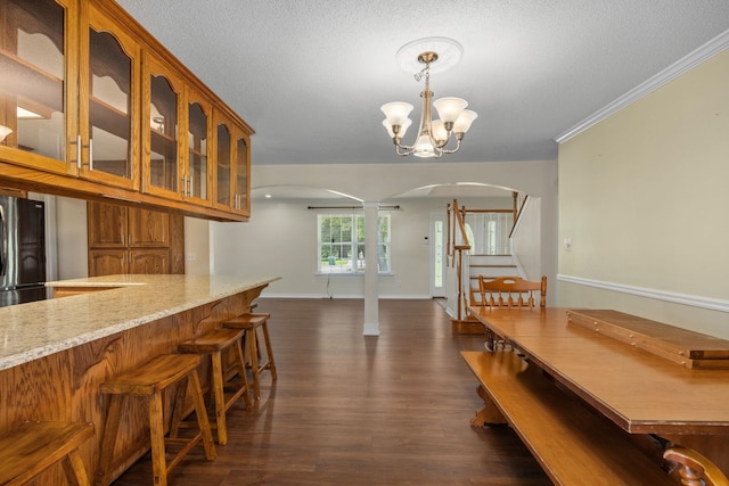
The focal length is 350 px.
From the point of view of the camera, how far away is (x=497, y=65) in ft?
6.69

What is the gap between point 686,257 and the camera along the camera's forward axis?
2.09m

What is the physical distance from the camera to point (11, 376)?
4.15ft

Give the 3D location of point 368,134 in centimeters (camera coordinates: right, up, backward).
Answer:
(4, 104, -337)

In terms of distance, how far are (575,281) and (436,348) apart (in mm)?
1573

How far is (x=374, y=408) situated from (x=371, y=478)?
75cm

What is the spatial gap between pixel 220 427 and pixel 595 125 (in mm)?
3590

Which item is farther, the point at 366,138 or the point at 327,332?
the point at 327,332

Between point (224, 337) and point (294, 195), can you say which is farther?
point (294, 195)

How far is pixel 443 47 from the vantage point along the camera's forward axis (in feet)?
5.95

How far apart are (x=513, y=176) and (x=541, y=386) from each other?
3.09 meters

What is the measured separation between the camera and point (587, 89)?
7.86 feet

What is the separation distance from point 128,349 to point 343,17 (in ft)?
6.48

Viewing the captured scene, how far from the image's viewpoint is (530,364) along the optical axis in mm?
2211

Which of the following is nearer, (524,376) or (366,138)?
(524,376)

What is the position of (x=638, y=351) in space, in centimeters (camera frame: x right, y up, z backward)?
(123, -49, -158)

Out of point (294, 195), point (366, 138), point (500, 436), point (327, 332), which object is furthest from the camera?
point (294, 195)

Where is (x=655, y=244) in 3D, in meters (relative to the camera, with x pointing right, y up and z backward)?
(1.93, -0.01, -2.33)

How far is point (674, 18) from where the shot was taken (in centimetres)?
163

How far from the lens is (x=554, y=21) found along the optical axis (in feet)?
5.35

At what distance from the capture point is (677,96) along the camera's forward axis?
7.07ft

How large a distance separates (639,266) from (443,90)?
6.08 feet

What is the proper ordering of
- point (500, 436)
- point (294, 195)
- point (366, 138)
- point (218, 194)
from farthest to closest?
point (294, 195) → point (366, 138) → point (218, 194) → point (500, 436)
